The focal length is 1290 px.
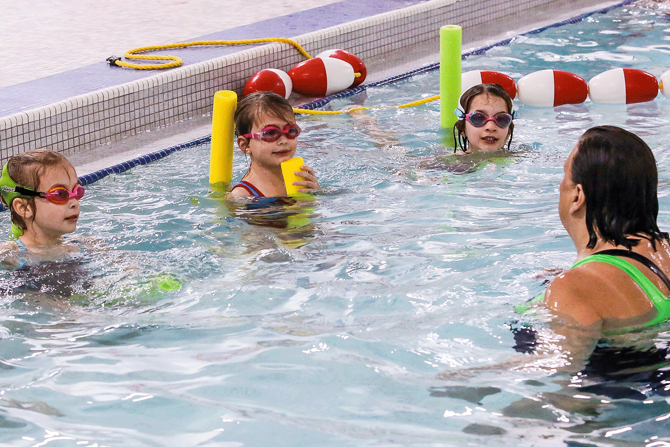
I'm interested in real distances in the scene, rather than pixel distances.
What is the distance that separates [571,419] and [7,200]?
6.25ft

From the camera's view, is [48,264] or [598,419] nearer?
[598,419]

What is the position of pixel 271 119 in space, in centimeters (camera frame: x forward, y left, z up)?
(452, 22, 36)

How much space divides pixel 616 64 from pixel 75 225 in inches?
149

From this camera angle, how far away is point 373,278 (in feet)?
13.1

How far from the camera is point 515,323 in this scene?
3.48 m

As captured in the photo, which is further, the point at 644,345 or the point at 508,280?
the point at 508,280

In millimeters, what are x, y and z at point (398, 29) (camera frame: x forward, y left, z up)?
(6991, -343, 1044)

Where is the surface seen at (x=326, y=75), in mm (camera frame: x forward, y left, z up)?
(6104, 40, 699)

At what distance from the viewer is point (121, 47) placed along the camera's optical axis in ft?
20.3

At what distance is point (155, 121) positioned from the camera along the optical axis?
5.72 meters

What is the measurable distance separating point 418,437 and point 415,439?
0.04 ft

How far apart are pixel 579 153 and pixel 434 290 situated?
95 cm

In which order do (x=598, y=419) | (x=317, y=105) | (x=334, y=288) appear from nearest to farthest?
(x=598, y=419)
(x=334, y=288)
(x=317, y=105)

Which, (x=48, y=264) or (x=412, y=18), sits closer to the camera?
(x=48, y=264)

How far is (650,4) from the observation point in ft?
27.3

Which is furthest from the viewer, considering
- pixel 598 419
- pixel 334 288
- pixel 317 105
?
pixel 317 105

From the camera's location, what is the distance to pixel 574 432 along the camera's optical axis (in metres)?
2.93

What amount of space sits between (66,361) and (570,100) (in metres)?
3.15

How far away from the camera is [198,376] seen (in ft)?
10.9

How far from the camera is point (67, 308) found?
3.74m

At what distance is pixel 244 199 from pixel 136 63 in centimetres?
142

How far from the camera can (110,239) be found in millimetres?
4332
